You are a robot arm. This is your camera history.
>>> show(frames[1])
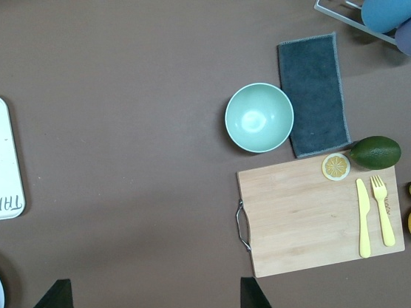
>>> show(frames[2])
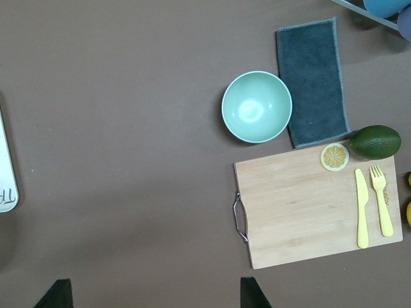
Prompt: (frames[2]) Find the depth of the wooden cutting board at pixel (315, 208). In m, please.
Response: 0.600 metres

